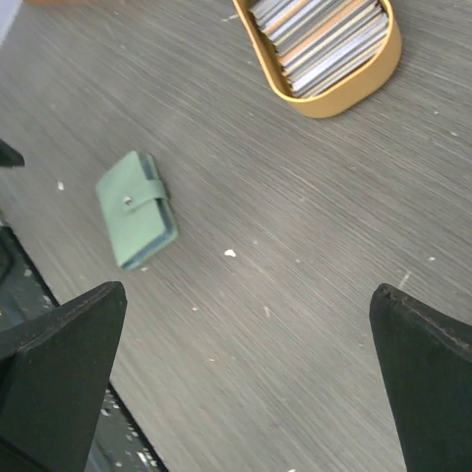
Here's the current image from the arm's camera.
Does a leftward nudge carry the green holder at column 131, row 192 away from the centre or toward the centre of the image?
Away from the centre

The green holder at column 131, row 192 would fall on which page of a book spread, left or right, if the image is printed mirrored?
Right

